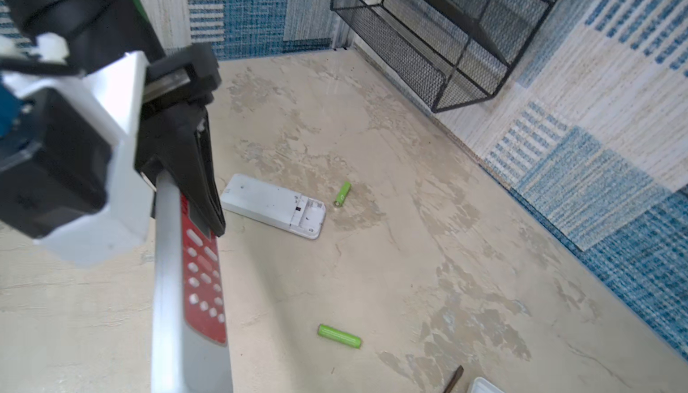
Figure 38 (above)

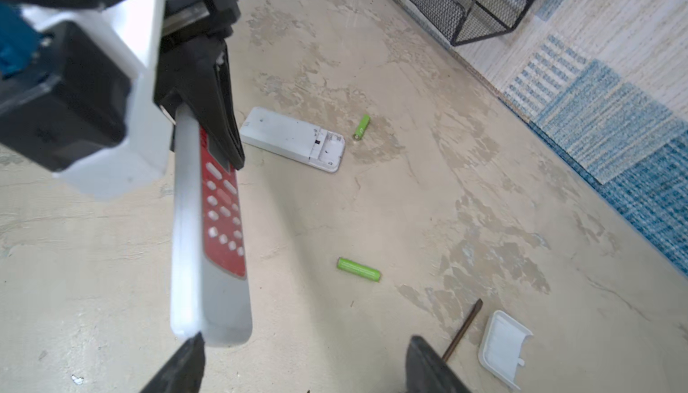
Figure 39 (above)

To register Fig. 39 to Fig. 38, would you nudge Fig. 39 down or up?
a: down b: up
a
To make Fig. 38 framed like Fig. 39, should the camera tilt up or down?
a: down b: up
a
